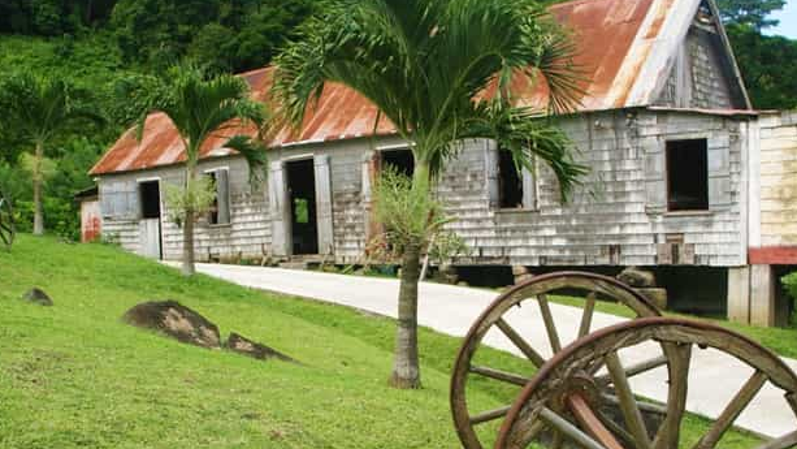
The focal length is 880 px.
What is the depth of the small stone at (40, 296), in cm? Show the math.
Edge pixels: (22, 295), (53, 303)
True span ≈ 38.2 cm
Apparent span = √((53 − 22)² + (303 − 295)²) = 32 px
Depth = focal length × true span / apparent span = 880 × 38.2 / 32 = 1050.5 cm
